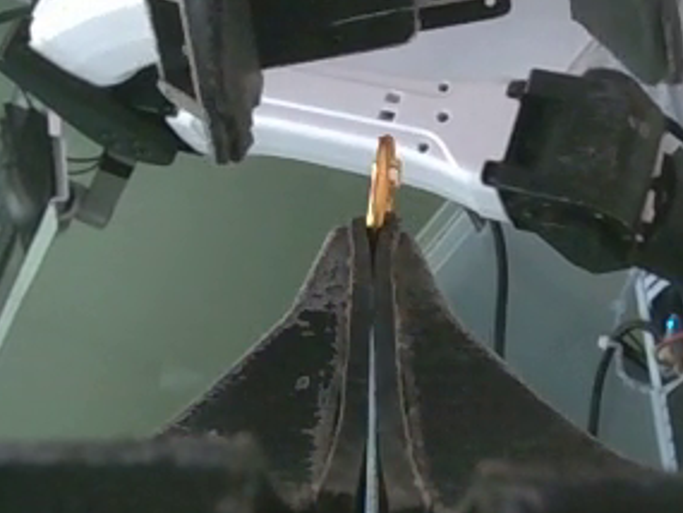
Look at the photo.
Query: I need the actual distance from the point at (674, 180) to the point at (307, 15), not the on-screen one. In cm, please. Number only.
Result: 33.8
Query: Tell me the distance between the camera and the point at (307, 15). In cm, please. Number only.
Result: 23.2
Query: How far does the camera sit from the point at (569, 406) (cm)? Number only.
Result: 66.2
